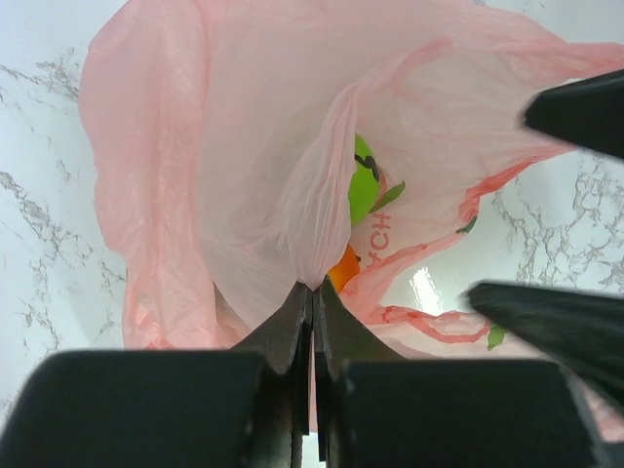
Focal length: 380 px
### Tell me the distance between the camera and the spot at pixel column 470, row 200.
About 327 millimetres

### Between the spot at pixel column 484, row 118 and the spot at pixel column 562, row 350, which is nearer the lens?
The spot at pixel column 562, row 350

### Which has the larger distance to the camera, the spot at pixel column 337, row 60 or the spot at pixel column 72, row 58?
The spot at pixel column 72, row 58

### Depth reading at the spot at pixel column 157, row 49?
About 245 millimetres

